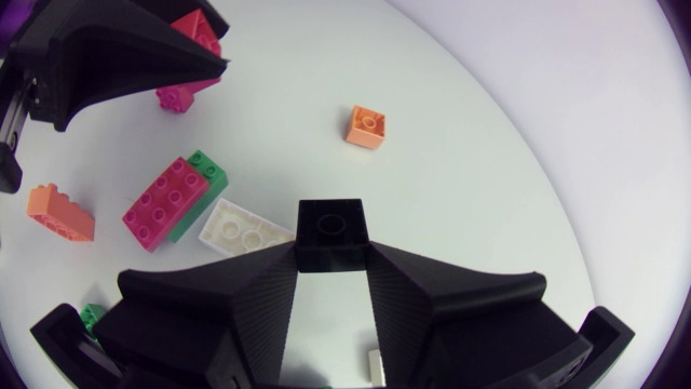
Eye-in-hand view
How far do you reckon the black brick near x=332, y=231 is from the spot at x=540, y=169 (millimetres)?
Roughly 444 mm in a straight line.
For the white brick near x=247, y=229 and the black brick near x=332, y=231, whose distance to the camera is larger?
I'd go with the white brick.
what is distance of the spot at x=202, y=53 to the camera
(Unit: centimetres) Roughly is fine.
8 cm, roughly.
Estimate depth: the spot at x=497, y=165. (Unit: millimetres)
Roughly 290 mm from the viewpoint.
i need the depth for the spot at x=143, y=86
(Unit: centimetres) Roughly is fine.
It's roughly 7 cm from the lens.
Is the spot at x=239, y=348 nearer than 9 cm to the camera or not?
Yes.
